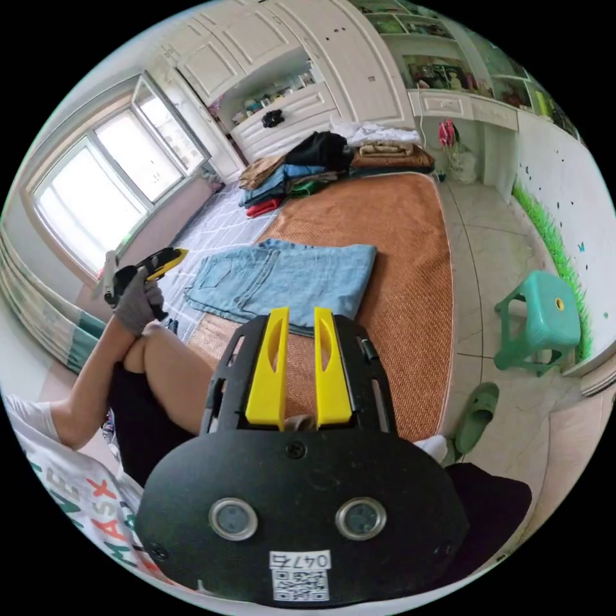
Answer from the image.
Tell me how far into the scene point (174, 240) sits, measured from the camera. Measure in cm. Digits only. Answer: 158.6
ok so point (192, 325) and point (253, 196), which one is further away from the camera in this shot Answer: point (253, 196)
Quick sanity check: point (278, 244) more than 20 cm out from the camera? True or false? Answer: True
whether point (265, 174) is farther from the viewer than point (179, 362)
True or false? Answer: True
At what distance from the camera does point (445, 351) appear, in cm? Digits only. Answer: 25.0
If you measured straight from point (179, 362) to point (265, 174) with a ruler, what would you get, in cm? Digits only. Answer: 95.2
